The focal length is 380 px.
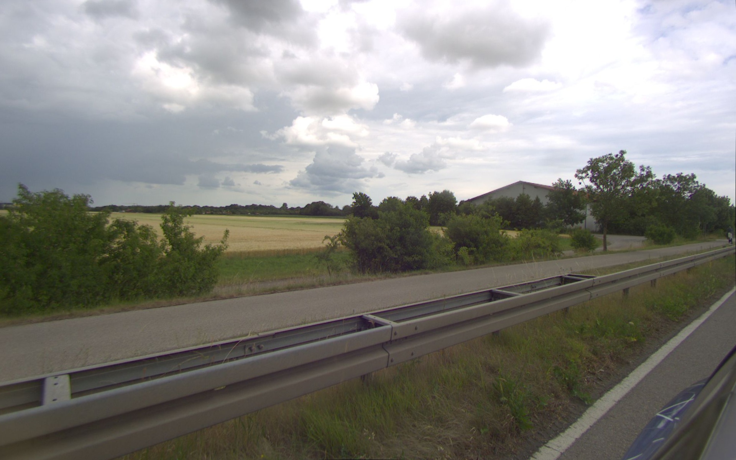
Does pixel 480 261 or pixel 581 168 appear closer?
pixel 480 261

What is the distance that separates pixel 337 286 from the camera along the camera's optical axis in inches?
357

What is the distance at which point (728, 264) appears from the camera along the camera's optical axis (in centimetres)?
1257

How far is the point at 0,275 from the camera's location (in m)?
6.38

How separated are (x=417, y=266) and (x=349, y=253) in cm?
239

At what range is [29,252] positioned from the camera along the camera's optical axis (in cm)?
688

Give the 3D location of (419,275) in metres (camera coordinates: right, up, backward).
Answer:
(1.63, -1.41, -11.09)

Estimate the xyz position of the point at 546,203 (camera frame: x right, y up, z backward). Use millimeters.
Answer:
(31936, 3685, -66224)

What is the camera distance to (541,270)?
1282 centimetres

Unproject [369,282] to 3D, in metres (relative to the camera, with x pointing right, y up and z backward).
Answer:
(0.15, -1.39, -9.69)

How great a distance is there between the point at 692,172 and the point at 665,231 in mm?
19727

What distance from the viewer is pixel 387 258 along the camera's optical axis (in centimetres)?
1381

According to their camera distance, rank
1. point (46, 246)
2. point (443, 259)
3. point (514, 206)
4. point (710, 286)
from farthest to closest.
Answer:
point (514, 206)
point (443, 259)
point (710, 286)
point (46, 246)

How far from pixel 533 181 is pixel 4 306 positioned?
274 ft

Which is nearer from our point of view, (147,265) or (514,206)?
(147,265)

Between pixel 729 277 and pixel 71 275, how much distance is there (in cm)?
1507

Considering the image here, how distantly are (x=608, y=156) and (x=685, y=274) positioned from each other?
20925 mm

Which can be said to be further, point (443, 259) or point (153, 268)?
point (443, 259)

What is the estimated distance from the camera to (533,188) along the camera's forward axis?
260 ft

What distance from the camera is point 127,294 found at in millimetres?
7459

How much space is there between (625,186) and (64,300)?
32571mm

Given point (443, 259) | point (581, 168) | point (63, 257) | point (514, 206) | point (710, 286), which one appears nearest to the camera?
point (63, 257)

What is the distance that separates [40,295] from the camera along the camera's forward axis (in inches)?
260
